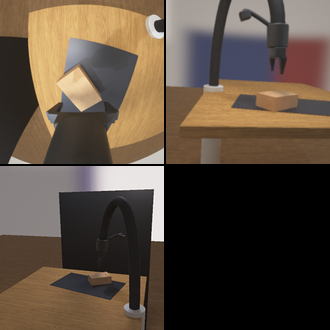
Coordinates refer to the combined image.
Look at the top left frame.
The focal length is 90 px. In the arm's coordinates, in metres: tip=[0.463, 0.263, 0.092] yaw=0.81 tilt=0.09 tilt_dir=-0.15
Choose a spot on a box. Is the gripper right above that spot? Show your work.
Box: at (79, 88)
Where the gripper would land: (82, 89)
Offset right in the image ≈ -0.008 m
Offset up in the image ≈ 0.003 m
Image right, in the arm's axes = (cos(yaw), sin(yaw)) = (cos(0.81), sin(0.81)) = (0.689, 0.724)
Image up, in the arm's axes = (-sin(yaw), cos(yaw)) = (-0.724, 0.689)
Move = offset right * image right + offset up * image up = -0.008 * (0.689, 0.724) + 0.003 * (-0.724, 0.689) = (-0.008, -0.004) m
New position = tip + move = (0.463, 0.263) + (-0.008, -0.004) = (0.455, 0.259) m
Distance to move = sqrt((-0.008)^2 + (-0.004)^2) = 0.009 m
Lined up (within 0.02 m)? 0.009 < 0.02, so yes
